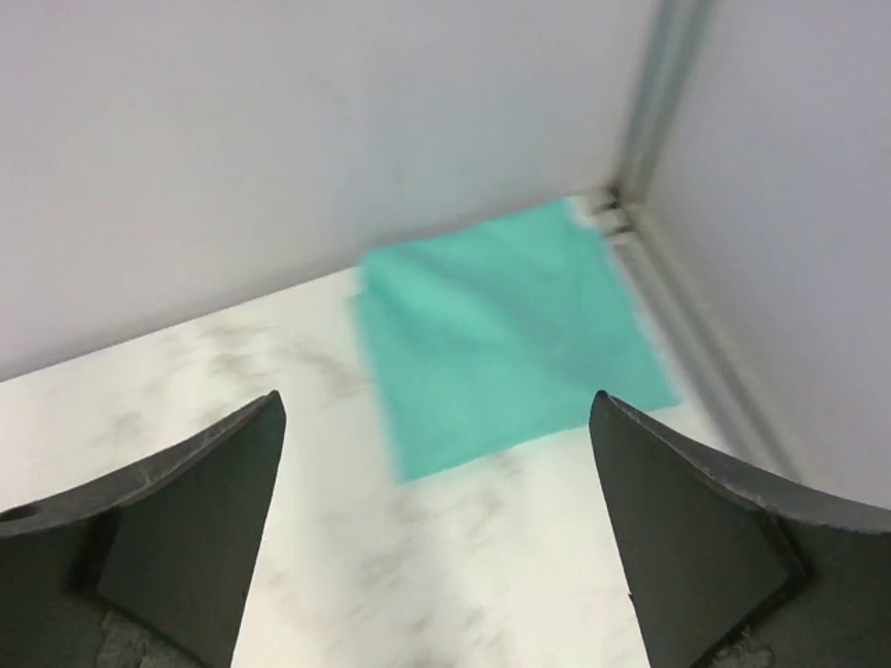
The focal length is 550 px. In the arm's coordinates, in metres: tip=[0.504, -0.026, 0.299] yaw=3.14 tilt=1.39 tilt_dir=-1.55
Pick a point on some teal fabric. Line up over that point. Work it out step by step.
Teal fabric: at (496, 326)
Going straight down, the gripper lands at: (495, 556)
Offset right in the image ≈ 0.012 m
Offset up in the image ≈ 0.183 m
Image right, in the arm's axes = (cos(yaw), sin(yaw)) = (cos(3.14), sin(3.14)) = (-1.000, 0.002)
Image up, in the arm's axes = (-sin(yaw), cos(yaw)) = (-0.002, -1.000)
Move = offset right × image right + offset up × image up = 0.012 × (-1.000, 0.002) + 0.183 × (-0.002, -1.000) = (-0.012, -0.183) m
New position = tip + move = (0.504, -0.026) + (-0.012, -0.183) = (0.492, -0.209) m
Distance to move = √((-0.012)² + (-0.183)²) = 0.183 m
Lined up to begin with (within 0.02 m)? 0.183 ≥ 0.02, so no
